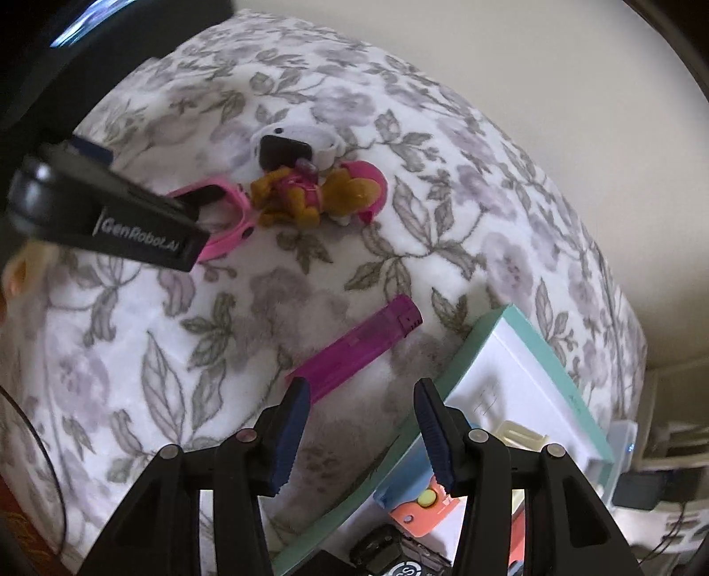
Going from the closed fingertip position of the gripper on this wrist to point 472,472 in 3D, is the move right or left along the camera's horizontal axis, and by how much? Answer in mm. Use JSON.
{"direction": "right", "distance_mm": 31}

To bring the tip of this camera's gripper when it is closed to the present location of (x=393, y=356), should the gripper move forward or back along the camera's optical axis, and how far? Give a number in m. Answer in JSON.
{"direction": "forward", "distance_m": 0.021}

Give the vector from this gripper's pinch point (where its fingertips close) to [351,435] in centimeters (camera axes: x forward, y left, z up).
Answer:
(0.4, 0.5, -2.8)

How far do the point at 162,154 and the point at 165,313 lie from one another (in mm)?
132

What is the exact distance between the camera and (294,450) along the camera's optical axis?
85 millimetres

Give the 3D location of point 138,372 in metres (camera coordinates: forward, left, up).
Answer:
(0.110, 0.121, -0.033)

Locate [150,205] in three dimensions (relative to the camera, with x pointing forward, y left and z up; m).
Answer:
(0.063, 0.066, 0.034)

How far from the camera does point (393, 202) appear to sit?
0.585 feet

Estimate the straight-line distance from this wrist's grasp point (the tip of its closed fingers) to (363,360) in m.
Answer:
0.015

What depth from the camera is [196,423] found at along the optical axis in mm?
113

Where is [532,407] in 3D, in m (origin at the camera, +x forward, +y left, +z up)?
(0.163, -0.127, -0.070)

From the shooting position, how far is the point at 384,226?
0.561 feet

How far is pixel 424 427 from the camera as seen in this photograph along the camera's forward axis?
0.313 feet

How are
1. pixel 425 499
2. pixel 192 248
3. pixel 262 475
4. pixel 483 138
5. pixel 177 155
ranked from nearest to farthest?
pixel 262 475 < pixel 192 248 < pixel 425 499 < pixel 177 155 < pixel 483 138

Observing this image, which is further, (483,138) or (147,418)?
(483,138)

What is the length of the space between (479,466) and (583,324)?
0.246m

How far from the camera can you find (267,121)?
173 mm

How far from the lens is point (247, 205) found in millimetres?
137

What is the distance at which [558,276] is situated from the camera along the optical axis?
0.212m

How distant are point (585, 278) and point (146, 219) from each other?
364mm

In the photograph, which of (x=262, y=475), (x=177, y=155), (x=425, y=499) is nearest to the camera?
(x=262, y=475)

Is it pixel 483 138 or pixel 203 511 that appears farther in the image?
pixel 483 138

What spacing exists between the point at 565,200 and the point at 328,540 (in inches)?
16.79

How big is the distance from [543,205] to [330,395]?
0.295 m

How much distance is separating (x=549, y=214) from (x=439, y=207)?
0.163 meters

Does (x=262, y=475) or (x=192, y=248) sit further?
(x=192, y=248)

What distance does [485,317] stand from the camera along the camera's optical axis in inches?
6.28
